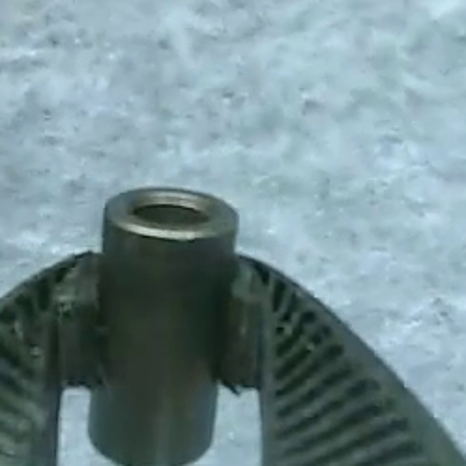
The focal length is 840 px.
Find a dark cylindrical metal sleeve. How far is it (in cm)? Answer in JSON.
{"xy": [167, 262], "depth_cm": 10.9}
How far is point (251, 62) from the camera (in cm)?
17.5
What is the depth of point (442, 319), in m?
0.162
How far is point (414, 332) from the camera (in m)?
0.162
